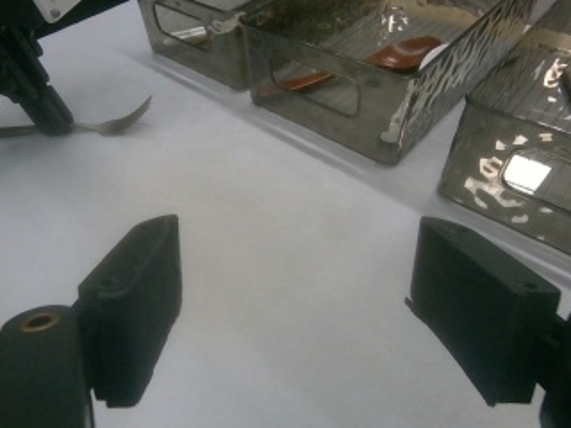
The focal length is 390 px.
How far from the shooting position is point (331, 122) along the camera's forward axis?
1.000ft

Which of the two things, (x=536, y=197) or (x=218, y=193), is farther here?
(x=218, y=193)

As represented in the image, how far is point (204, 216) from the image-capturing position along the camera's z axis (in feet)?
0.898

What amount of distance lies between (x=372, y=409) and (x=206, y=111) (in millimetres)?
279

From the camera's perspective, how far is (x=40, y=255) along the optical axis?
0.256m

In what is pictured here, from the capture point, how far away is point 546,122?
1.070 ft

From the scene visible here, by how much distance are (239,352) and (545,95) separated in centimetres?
33.7

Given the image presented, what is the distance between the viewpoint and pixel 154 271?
77mm

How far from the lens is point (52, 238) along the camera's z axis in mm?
265

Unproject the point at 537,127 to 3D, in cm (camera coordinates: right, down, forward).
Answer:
(12.9, -4.4, 20.6)

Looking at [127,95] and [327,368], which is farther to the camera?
[127,95]

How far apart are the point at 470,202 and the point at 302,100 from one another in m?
0.145

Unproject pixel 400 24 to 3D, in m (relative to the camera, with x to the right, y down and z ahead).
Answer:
(0.130, -0.217, 0.449)

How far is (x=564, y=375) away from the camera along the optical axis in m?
0.065

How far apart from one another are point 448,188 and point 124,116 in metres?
0.287

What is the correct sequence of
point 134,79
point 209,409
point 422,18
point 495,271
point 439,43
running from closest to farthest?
point 495,271 < point 209,409 < point 439,43 < point 134,79 < point 422,18

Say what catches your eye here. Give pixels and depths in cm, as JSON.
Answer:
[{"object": "fork", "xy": [106, 123], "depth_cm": 34.1}]

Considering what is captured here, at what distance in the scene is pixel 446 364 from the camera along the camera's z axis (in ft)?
0.667
